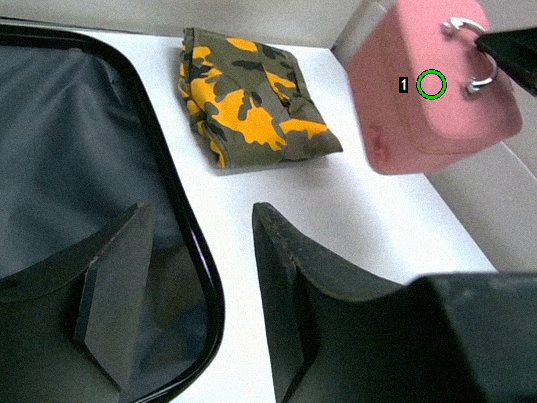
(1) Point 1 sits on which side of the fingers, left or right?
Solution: Right
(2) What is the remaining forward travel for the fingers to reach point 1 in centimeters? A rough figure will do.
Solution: Approximately 25 cm
